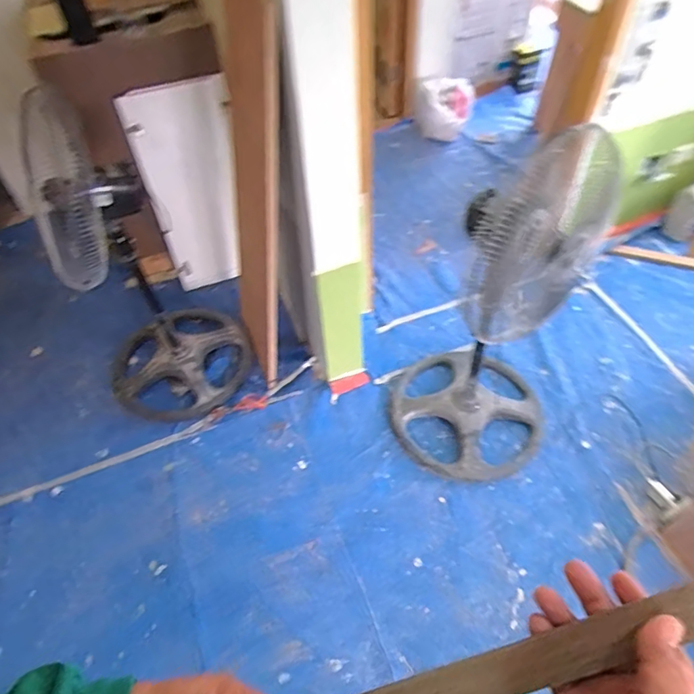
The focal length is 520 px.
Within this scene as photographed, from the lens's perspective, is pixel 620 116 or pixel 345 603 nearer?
pixel 345 603

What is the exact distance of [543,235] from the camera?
1.083 meters

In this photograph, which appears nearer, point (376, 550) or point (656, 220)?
point (376, 550)

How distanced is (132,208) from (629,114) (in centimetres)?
171.0

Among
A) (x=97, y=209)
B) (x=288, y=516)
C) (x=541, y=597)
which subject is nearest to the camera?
(x=541, y=597)

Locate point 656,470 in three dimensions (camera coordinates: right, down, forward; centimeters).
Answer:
(90.7, 36.1, 151.3)

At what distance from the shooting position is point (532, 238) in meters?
1.082

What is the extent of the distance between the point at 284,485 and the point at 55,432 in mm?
872

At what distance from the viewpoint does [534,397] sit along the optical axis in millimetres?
1700

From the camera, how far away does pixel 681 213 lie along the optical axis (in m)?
2.170

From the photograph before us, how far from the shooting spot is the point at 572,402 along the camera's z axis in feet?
5.576

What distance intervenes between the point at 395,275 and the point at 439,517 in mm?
1001

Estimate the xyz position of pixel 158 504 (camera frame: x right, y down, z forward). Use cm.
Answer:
(-56.3, 46.9, 154.1)

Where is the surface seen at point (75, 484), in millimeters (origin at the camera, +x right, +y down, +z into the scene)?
(-844, 428, 1609)

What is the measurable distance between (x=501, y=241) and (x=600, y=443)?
845mm

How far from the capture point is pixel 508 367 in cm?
174.6

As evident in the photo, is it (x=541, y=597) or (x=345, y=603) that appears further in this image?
(x=345, y=603)

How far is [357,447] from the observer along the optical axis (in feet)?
5.325

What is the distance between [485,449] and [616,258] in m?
1.078

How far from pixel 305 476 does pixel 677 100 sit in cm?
192.1

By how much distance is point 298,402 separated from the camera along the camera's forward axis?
1.745 meters

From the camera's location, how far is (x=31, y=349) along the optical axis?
2.034 metres

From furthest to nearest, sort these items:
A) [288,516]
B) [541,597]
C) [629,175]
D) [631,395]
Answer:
1. [629,175]
2. [631,395]
3. [288,516]
4. [541,597]
